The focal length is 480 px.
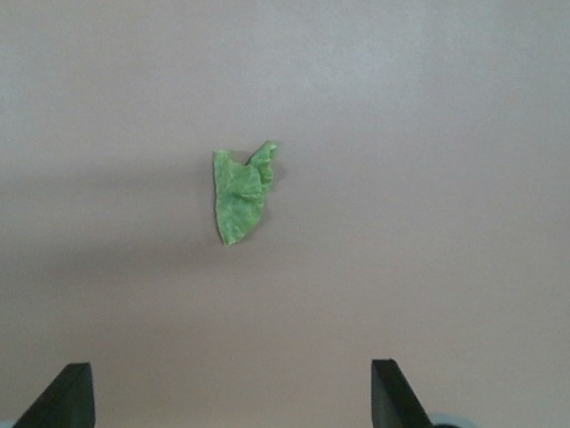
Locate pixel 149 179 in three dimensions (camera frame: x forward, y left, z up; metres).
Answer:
(0.580, 0.168, 0.043)

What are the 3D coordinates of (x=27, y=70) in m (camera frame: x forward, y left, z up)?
(0.545, 0.309, 0.172)

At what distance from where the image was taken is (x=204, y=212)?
592 mm

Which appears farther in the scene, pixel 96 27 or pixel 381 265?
pixel 381 265

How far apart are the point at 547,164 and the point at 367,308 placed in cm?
28.9

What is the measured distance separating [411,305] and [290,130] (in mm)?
278

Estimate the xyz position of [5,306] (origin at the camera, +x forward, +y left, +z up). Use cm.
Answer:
(60.8, 36.8, -12.2)

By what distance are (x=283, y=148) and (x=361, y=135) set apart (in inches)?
3.82

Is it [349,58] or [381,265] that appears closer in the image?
[349,58]

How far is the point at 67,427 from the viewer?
0.130 meters

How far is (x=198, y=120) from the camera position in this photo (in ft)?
1.861

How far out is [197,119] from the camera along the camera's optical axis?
56.7 cm

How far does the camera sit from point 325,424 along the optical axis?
665mm

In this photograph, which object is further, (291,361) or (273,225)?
(291,361)

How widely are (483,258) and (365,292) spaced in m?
0.158

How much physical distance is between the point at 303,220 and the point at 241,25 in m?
0.248

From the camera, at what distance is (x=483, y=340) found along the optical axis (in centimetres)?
64.7

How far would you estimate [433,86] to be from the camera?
0.571 m

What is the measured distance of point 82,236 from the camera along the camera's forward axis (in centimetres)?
59.2

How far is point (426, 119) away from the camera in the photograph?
0.579 meters

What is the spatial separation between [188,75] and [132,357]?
37.7cm
